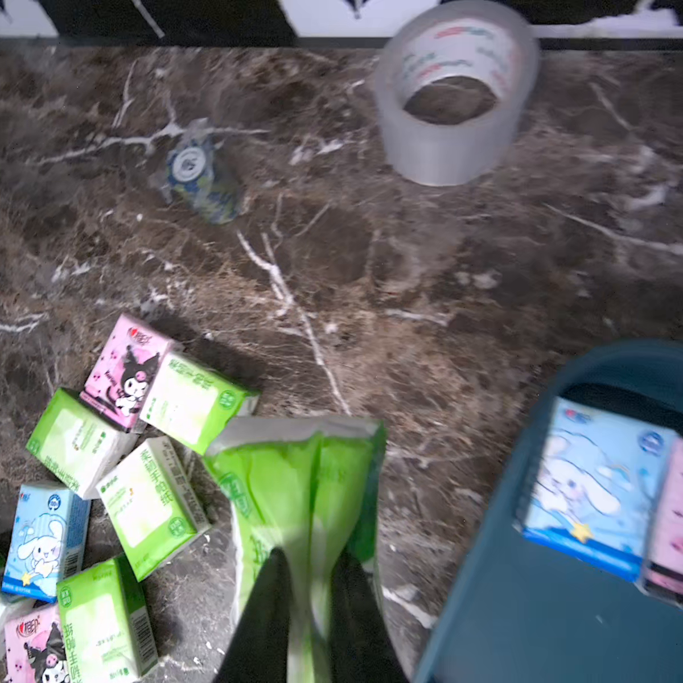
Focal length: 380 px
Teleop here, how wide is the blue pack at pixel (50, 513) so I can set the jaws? Around 55 millimeters
